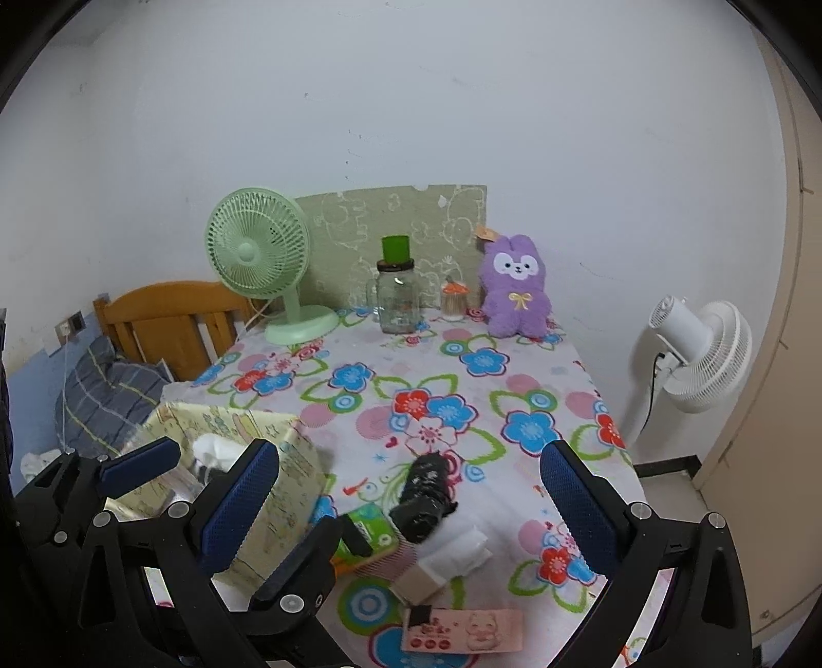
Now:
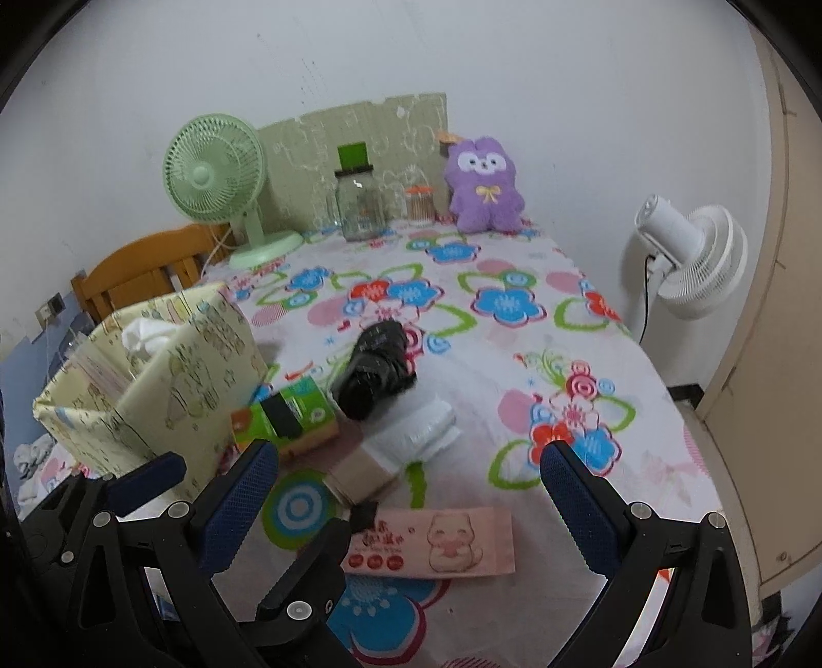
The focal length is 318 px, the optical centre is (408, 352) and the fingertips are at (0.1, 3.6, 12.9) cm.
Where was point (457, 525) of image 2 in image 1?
[486, 621]
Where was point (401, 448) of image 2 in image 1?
[447, 566]
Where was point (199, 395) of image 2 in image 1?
[284, 521]
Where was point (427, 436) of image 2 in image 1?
[466, 558]
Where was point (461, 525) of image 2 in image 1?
[489, 621]
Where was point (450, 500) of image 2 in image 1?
[481, 603]
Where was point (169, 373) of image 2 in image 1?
[266, 512]
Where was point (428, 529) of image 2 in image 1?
[467, 623]
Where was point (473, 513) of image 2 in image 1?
[497, 613]
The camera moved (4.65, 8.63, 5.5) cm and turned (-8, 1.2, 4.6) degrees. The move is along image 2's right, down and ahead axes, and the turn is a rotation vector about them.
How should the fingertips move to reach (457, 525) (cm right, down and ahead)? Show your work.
In image 1: (486, 621)
Lens distortion: too large to triangulate
Estimated depth ≈ 14.7 cm
Right of the camera ≈ 2.5 cm
Down from the camera ≈ 9.1 cm
From the fingertips = (right, down, depth) − fingertips = (2.5, 9.1, 14.7) − (0.1, 3.6, 12.9) = (2.4, 5.5, 1.8) cm
Between the fingers? no
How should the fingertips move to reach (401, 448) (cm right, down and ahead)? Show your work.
In image 1: (447, 566)
Lens distortion: too large to triangulate
Estimated depth ≈ 19.0 cm
Right of the camera ≈ -0.4 cm
Down from the camera ≈ 5.9 cm
From the fingertips = (right, down, depth) − fingertips = (-0.4, 5.9, 19.0) − (0.1, 3.6, 12.9) = (-0.5, 2.3, 6.1) cm
Between the fingers? no
